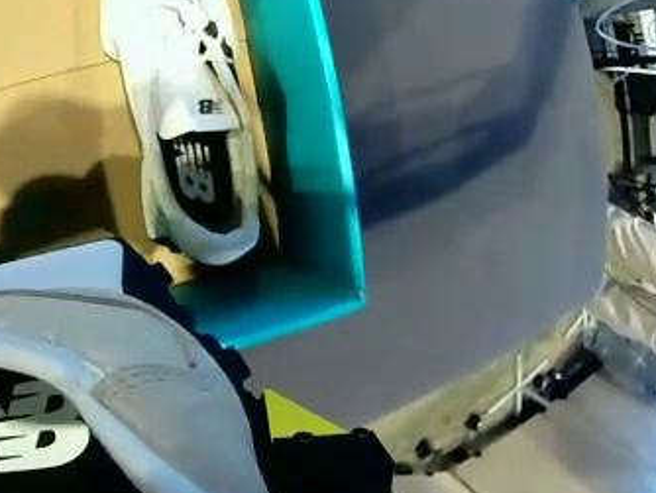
What distance separates point (533,46) from the camera in centimetres? Number only.

52.3

Point (533,46) to point (264,350), how far in centimetres? Number only.

56.7

Looking at this photo, is point (173,213) or point (554,105) farther from where the picture was taken?

point (554,105)

How much greater is the camera distance to point (405,437) than to point (264,350) in centimetres? Number only.

122.1

Camera-to-point (450,338) range in centimetres? Number only.

52.7

How far does point (405,437) sit from point (468,460) in centimetres? Number only.

41.6

depth of point (468,460)
Report lengths in centimetres. Number only.

172.6

Between point (450,338) and point (554,105), how far is it in centimetres? Number only.

38.9

